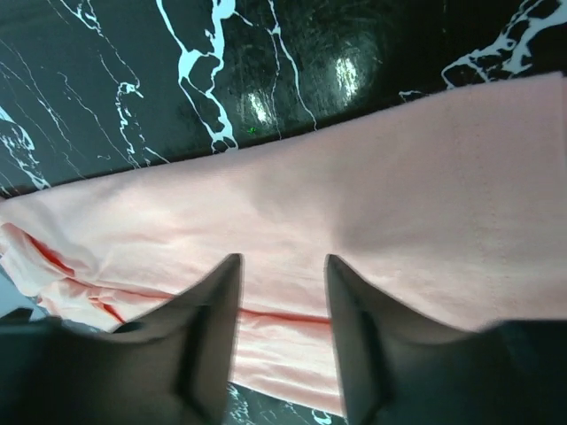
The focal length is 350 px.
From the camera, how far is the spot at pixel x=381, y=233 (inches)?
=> The camera is 5.4 inches from the spot at pixel x=381, y=233.
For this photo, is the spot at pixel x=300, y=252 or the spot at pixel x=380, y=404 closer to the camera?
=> I'd say the spot at pixel x=380, y=404.
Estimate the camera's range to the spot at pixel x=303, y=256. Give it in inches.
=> Somewhere near 6.9 inches.
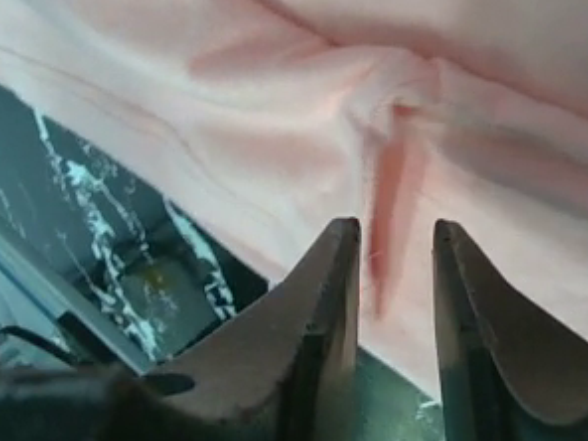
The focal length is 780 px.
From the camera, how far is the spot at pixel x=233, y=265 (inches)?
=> The camera is 11.4 inches from the spot at pixel x=233, y=265.
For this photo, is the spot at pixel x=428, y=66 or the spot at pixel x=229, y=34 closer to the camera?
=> I'd say the spot at pixel x=428, y=66.
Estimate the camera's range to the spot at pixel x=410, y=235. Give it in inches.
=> Somewhere near 6.9 inches.
